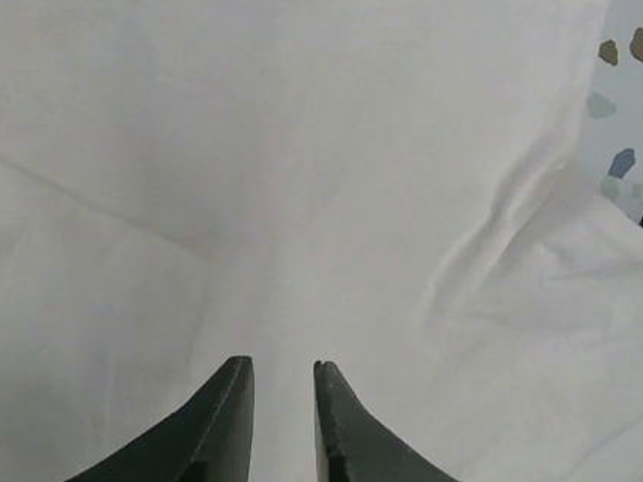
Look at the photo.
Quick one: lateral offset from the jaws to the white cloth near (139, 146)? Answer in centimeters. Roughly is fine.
Laterally, the white cloth near (139, 146) lies away from the gripper tips by 5 centimeters left.

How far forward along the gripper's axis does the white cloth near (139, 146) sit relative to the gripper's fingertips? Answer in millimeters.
Counting only the direction the gripper points, the white cloth near (139, 146) is ahead of the jaw tips by 71 millimeters.

